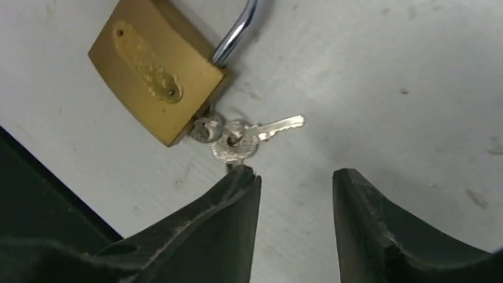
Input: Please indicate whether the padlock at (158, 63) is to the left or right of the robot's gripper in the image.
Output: Left
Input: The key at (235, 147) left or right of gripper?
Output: Left
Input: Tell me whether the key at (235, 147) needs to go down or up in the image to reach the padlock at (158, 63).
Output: Up
